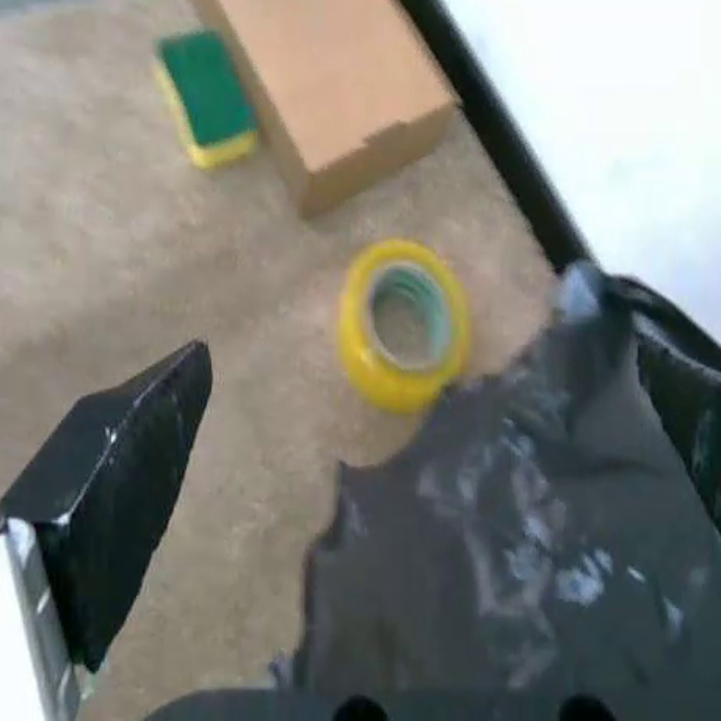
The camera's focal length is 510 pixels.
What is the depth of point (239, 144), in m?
0.516
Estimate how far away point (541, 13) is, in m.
0.538
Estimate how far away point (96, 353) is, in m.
0.424
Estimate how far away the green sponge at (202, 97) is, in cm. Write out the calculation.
Real size ≈ 6.9 cm
Edges: (174, 109), (238, 84)
Size in the image = √((238 - 174)² + (109 - 84)²) = 69 px
Distance from the camera = focal length · real size / size in the image = 510 · 6.9 / 69 = 51.0 cm
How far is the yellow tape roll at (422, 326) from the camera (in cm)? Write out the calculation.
Real size ≈ 13.1 cm
Edges: (339, 326), (469, 326)
Size in the image = 469 - 339 = 130 px
Distance from the camera = focal length · real size / size in the image = 510 · 13.1 / 130 = 51.4 cm
